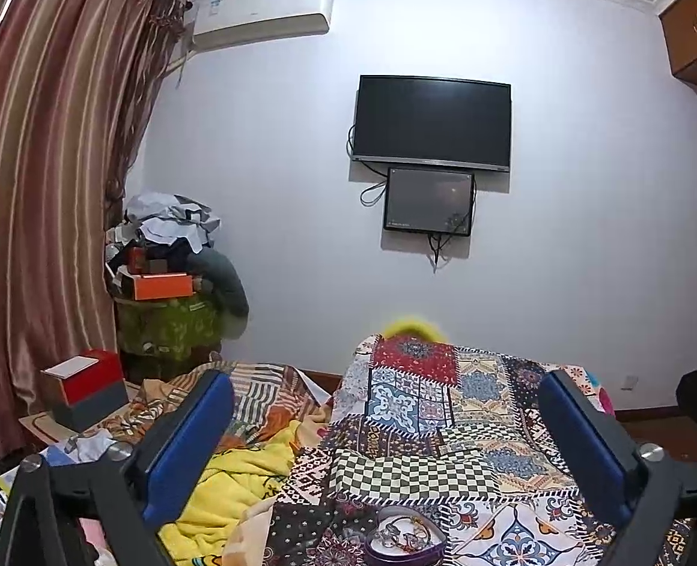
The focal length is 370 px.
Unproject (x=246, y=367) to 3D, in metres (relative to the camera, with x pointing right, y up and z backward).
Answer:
(-0.367, -0.300, -1.265)

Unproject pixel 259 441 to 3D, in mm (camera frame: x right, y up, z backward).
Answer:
(-250, -434, -930)

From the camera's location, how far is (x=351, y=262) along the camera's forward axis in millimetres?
1768

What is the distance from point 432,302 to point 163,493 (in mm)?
1697

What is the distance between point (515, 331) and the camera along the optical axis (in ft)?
5.389

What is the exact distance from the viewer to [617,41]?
1.289 meters

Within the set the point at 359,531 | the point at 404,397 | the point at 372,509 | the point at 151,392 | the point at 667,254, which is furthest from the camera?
the point at 667,254

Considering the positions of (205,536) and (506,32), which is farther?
(506,32)

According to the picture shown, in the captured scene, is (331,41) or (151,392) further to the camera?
(331,41)

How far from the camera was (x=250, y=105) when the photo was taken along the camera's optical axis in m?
1.780

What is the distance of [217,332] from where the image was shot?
1.861 metres

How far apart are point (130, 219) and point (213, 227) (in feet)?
1.517

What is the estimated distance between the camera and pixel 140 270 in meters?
1.508

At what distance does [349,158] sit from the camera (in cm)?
170.4

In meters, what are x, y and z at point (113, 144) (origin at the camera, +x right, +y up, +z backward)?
(-1.332, 0.743, -1.646)

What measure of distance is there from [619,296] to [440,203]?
3.447 feet

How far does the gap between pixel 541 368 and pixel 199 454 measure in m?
1.106

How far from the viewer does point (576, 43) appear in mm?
1360

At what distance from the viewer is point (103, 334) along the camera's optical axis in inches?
59.94

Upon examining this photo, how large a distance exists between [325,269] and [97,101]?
1.536 meters

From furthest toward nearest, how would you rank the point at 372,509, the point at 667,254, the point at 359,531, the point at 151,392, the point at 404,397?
the point at 667,254 > the point at 151,392 > the point at 404,397 > the point at 372,509 > the point at 359,531

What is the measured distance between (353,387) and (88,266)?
4.732 feet

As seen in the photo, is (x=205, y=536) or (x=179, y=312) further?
(x=179, y=312)
